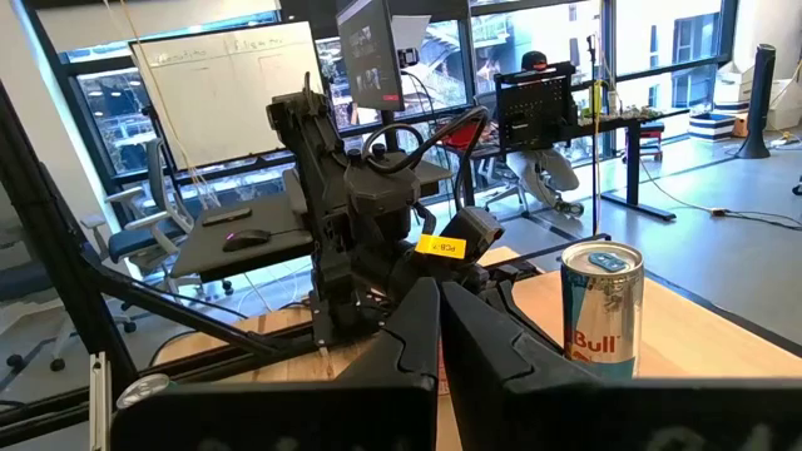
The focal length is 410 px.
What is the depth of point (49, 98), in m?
2.754
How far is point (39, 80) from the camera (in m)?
2.715
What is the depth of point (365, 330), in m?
0.713
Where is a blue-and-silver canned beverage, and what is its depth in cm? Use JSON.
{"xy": [603, 263], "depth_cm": 27.8}
